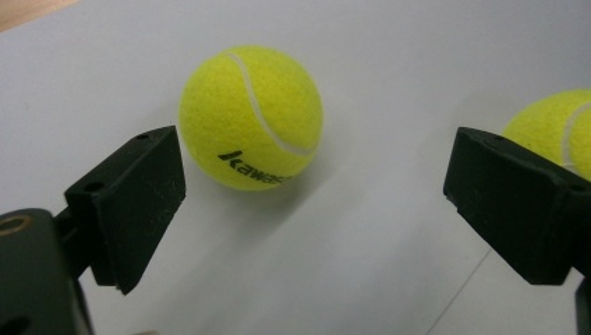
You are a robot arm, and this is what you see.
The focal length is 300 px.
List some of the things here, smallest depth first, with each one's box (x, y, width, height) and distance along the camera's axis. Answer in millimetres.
1. yellow tennis ball: [178, 46, 145, 144]; 114 mm
2. yellow tennis ball: [503, 89, 88, 91]; 134 mm

